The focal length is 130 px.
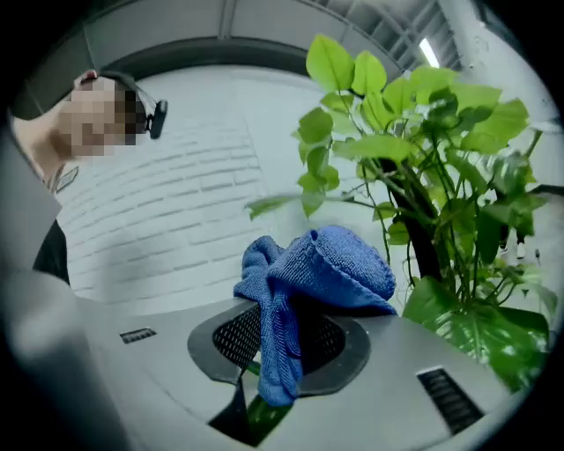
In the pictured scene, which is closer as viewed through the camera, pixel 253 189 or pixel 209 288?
pixel 209 288

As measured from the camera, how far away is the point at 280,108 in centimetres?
76.3

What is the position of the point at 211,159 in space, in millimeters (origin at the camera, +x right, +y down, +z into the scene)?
(-303, -277, 496)

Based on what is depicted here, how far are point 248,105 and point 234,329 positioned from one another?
1.074 meters

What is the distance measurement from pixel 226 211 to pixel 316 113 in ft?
1.323

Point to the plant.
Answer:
(424,150)

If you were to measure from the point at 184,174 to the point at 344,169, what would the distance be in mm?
793

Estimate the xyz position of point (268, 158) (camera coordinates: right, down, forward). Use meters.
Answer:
(-0.069, -0.311, 0.579)

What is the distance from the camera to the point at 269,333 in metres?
0.080

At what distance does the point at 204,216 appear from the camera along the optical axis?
423mm

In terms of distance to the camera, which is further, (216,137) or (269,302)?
(216,137)

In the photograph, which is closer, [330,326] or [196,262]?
[330,326]

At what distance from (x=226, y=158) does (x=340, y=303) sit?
62.6 cm

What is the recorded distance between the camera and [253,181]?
519 millimetres

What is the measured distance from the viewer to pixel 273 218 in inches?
19.53

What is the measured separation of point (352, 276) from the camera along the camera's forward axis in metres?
0.070

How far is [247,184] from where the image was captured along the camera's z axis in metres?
0.507

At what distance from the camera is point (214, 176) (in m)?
0.477

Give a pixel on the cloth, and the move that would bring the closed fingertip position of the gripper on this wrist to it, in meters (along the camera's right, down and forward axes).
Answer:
(321,264), offset (0.030, -0.029, -0.031)
